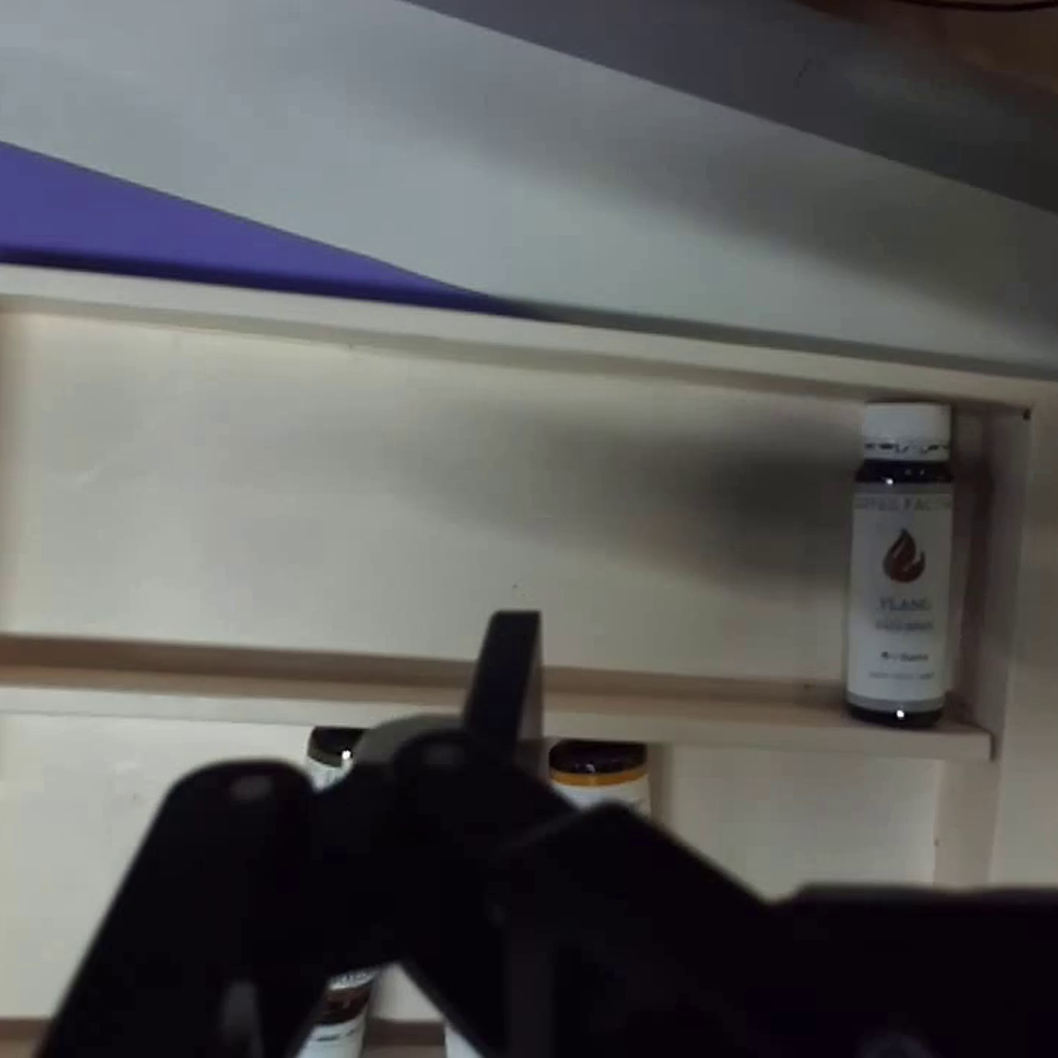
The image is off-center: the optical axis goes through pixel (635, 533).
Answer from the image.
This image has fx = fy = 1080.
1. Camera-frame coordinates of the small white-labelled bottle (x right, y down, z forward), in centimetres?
(6.7, 1.4, 26.8)
